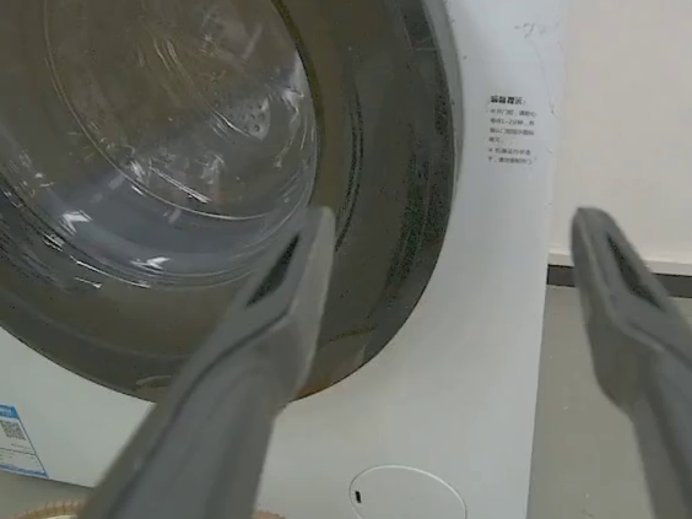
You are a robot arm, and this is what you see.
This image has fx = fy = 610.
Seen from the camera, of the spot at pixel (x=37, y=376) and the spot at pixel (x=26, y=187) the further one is the spot at pixel (x=37, y=376).
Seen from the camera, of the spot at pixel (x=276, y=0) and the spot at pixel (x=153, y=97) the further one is the spot at pixel (x=153, y=97).
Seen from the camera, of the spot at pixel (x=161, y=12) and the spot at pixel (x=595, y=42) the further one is the spot at pixel (x=595, y=42).
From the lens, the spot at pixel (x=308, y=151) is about 47.3 cm away.
